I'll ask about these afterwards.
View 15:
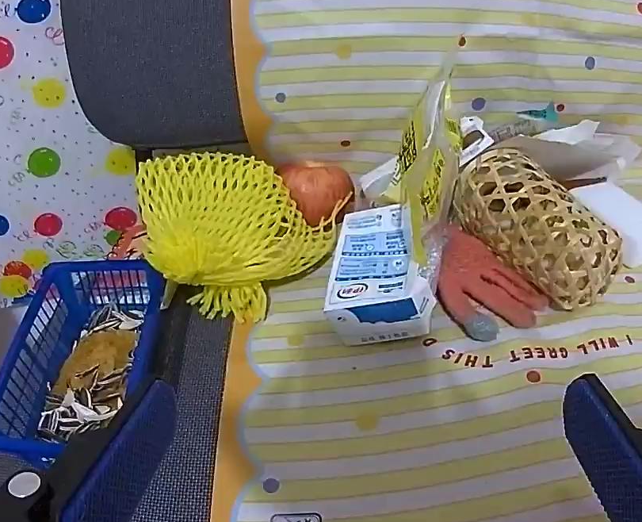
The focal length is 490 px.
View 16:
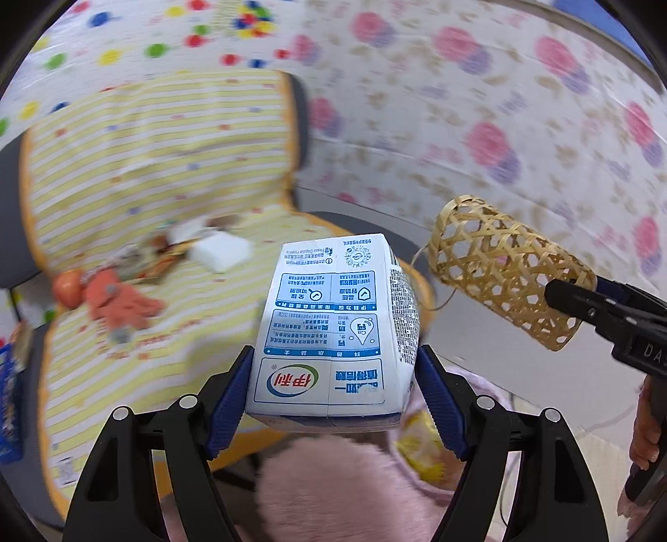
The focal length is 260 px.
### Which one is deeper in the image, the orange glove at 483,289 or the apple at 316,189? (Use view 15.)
The apple is farther.

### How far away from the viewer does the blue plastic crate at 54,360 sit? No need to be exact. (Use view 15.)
Estimated at 321 mm.

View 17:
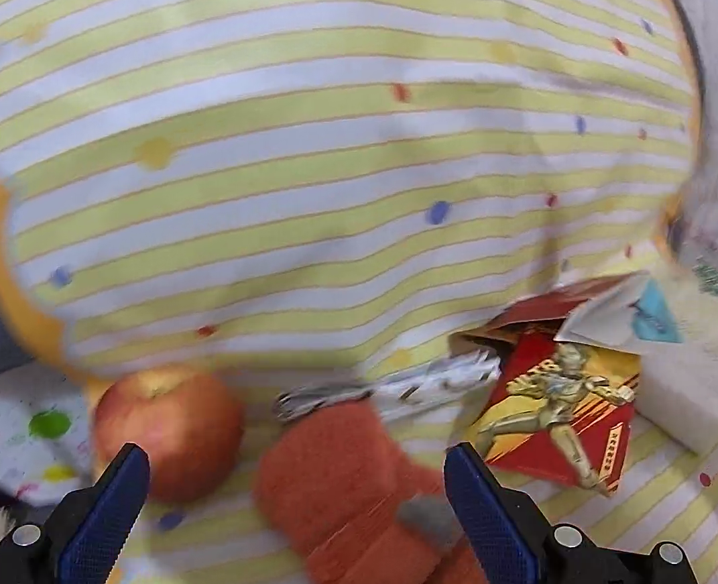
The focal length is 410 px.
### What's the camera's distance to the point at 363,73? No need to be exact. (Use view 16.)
About 527 mm from the camera.

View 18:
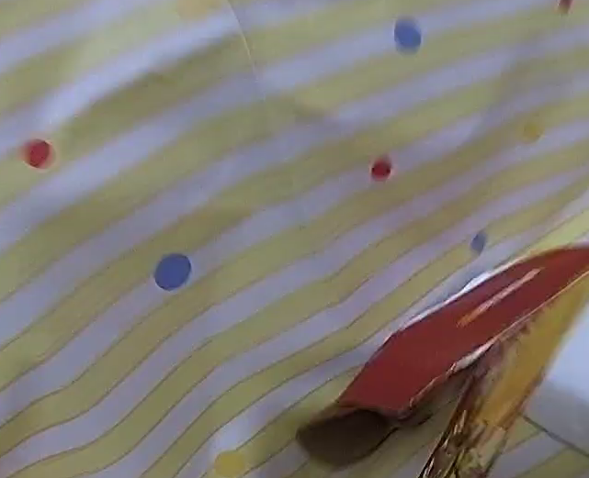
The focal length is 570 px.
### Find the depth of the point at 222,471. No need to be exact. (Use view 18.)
Its depth is about 241 mm.

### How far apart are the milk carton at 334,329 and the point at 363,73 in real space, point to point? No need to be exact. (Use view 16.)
Straight line: 730 mm.

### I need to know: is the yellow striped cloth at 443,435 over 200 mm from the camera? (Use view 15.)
yes

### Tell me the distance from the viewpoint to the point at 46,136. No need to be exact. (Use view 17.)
128 mm from the camera.

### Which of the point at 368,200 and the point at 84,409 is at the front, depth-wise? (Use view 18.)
Going with the point at 84,409.

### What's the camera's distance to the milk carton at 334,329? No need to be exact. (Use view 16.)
The camera is 112 mm from the milk carton at 334,329.

